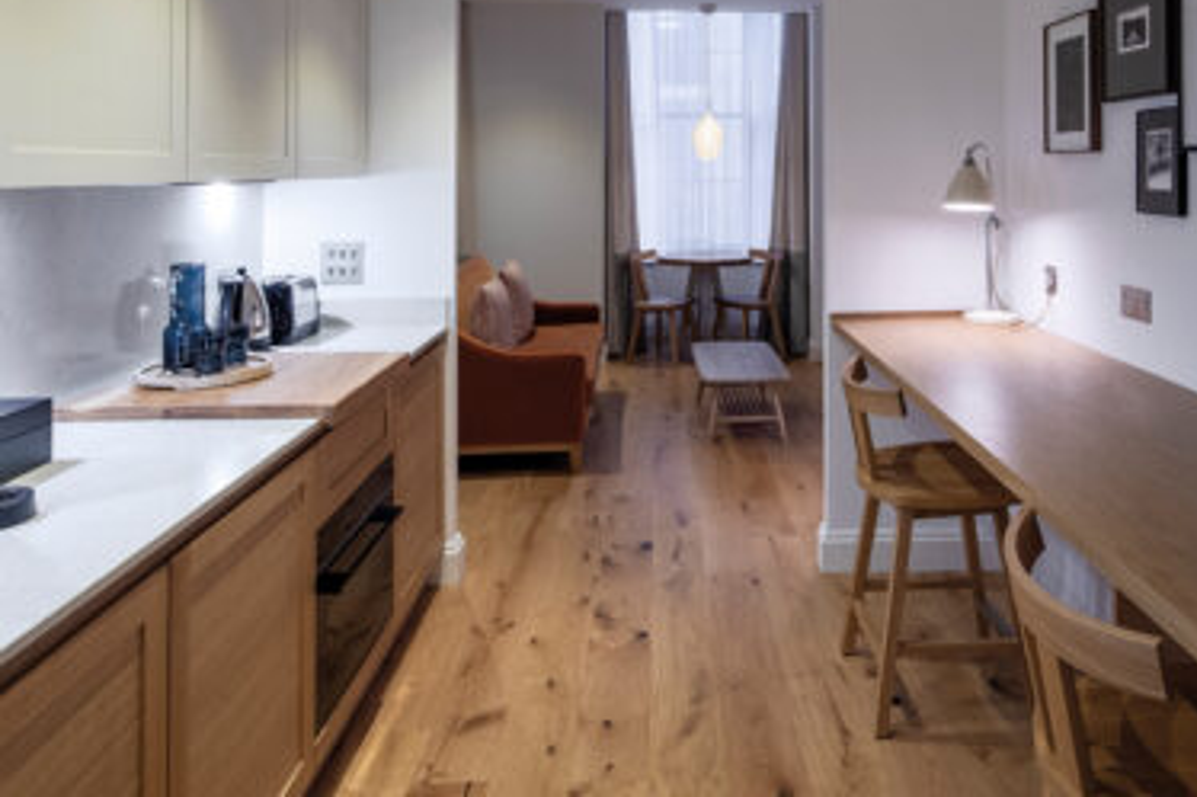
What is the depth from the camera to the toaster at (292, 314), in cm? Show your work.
Opposite edges: (292, 274), (292, 344)
Real span across the line of sight ≈ 20.3 cm
Span in pixels = 344 - 274 = 70 px
Focal length ≈ 980 px
Distance = focal length * real span / span in pixels = 980 * 20.3 / 70 = 284.2 cm
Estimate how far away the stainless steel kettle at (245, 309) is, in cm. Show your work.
Opposite edges: (239, 267), (254, 350)
Real span across the line of sight ≈ 20.8 cm
Span in pixels = sqrt((254 - 239)^2 + (350 - 267)^2) = 84 px
Distance = focal length * real span / span in pixels = 980 * 20.8 / 84 = 242.7 cm
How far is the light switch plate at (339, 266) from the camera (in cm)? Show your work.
Opposite edges: (319, 264), (365, 264)
Real span across the line of sight ≈ 15.0 cm
Span in pixels = 365 - 319 = 46 px
Distance = focal length * real span / span in pixels = 980 * 15.0 / 46 = 319.6 cm
